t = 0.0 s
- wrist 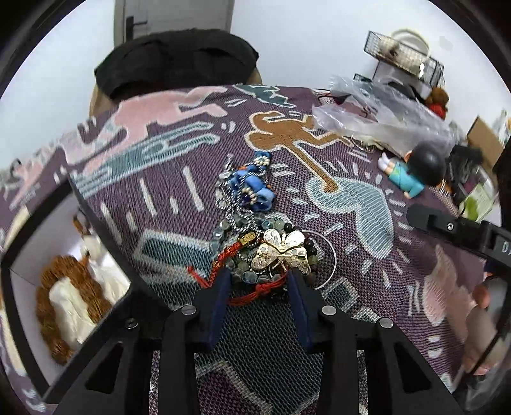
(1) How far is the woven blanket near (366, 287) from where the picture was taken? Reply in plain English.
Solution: 0.140 m from the camera.
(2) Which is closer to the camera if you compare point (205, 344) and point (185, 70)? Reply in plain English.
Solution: The nearer one is point (205, 344).
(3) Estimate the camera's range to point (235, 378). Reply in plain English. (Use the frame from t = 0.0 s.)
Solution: Depth: 0.093 m.
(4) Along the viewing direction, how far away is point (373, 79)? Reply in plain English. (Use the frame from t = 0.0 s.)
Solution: Roughly 0.536 m.
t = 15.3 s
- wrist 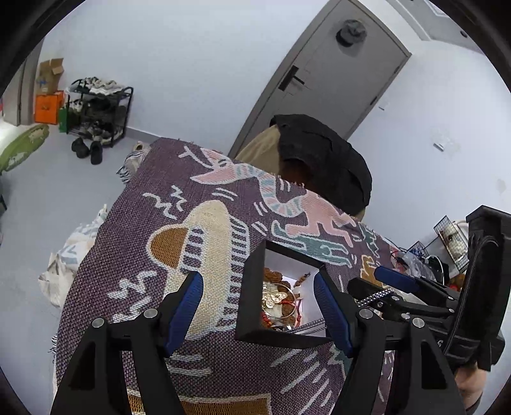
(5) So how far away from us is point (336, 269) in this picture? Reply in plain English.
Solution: 0.380 m or so.
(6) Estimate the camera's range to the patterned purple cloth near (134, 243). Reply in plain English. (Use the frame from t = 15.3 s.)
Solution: About 0.207 m from the camera.
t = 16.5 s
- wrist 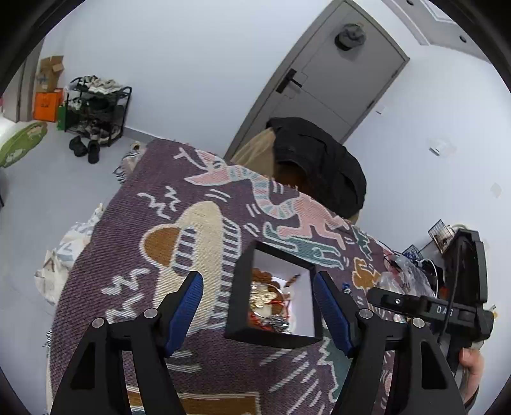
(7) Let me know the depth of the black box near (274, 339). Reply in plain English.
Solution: The depth is 0.187 m.
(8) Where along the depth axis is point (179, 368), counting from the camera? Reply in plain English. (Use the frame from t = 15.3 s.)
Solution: Looks like 0.144 m.
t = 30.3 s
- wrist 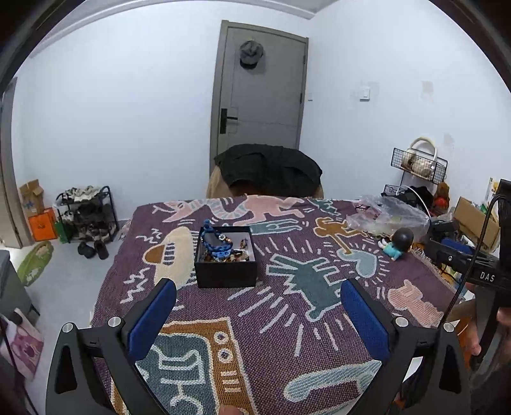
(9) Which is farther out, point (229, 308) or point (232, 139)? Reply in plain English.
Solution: Point (232, 139).
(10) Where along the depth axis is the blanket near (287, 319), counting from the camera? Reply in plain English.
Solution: It's 0.282 m away.
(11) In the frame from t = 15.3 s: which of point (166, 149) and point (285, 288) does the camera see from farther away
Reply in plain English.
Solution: Point (166, 149) is farther.
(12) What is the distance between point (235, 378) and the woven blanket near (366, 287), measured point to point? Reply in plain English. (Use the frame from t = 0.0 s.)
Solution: Around 0.124 m.
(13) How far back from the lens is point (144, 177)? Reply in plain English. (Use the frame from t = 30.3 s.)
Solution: The camera is 1.599 m from point (144, 177).
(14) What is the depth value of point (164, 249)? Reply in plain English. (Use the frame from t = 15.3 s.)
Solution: Approximately 0.227 m.
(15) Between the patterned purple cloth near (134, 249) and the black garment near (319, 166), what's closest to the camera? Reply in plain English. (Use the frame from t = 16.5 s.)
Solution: It looks like the patterned purple cloth is nearer.
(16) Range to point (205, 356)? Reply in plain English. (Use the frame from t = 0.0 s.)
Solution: It's roughly 0.100 m from the lens.
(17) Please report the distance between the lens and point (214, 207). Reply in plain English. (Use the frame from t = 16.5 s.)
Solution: Somewhere near 0.339 m.
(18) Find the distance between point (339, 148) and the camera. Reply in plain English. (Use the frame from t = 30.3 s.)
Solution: That's 1.334 m.
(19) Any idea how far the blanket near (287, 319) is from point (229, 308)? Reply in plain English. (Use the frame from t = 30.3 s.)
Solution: Approximately 0.094 m.
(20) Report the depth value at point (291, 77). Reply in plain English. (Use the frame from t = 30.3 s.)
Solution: I'd say 1.532 m.
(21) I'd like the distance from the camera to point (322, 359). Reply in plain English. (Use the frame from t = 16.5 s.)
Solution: I'd say 0.236 m.
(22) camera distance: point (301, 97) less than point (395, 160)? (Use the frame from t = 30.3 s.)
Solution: no
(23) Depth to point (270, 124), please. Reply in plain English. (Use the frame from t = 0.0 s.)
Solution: Close to 0.271 m.
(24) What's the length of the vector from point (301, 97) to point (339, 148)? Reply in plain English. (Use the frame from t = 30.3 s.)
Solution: My estimate is 0.794 m.
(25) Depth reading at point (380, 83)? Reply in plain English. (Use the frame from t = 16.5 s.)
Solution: Its depth is about 1.176 m.
